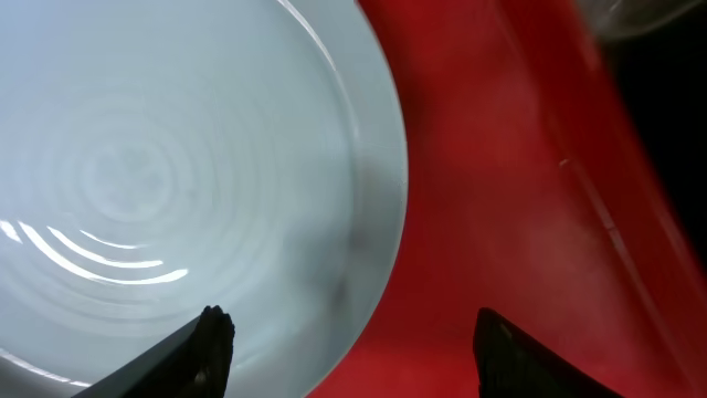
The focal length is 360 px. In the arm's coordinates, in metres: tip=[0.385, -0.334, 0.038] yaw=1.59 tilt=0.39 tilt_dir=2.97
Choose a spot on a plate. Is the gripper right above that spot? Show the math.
Plate: pixel (204, 160)
Going straight down, the gripper lands at: (345, 292)
Error right in the picture: about -0.049 m
Error up in the picture: about 0.045 m
Picture right, in the arm's axes = (cos(yaw), sin(yaw)) = (cos(1.59), sin(1.59)) = (-0.019, 1.000)
Picture up, in the arm's axes = (-sin(yaw), cos(yaw)) = (-1.000, -0.019)
Move = error right * picture right + error up * picture up = -0.049 * (-0.019, 1.000) + 0.045 * (-1.000, -0.019) = (-0.044, -0.050) m
New position = tip + move = (0.385, -0.334) + (-0.044, -0.050) = (0.341, -0.384) m
Distance to move = sqrt((-0.044)^2 + (-0.050)^2) = 0.067 m
Lined up (within 0.02 m)? 0.067 >= 0.02, so no
